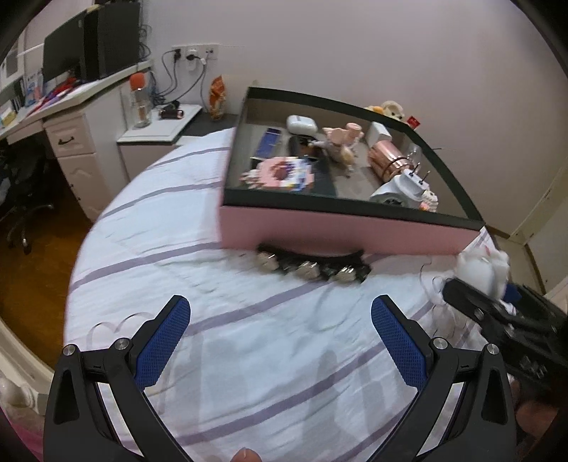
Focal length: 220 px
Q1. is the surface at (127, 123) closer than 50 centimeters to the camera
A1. No

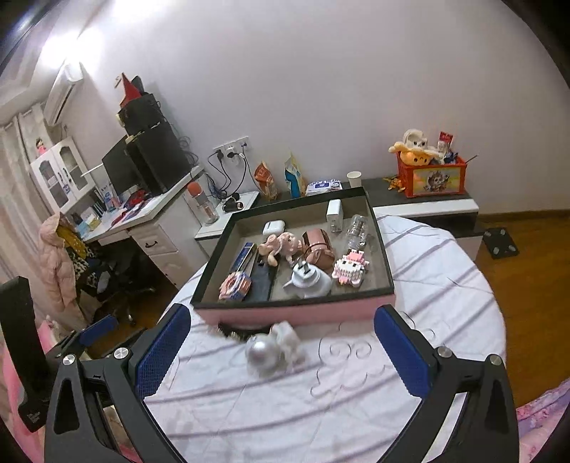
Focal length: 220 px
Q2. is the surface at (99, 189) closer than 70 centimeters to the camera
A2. No

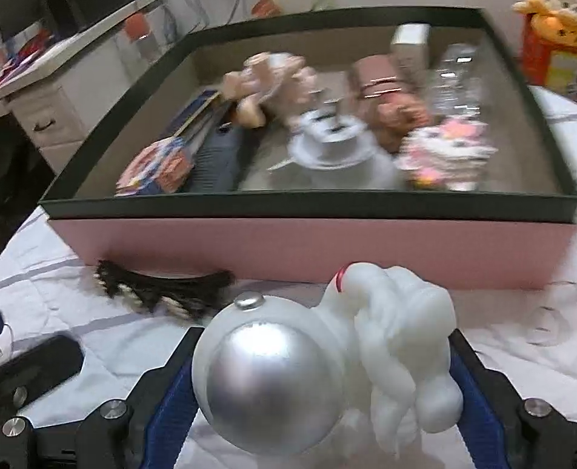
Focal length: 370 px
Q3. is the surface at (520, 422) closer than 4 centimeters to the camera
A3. No

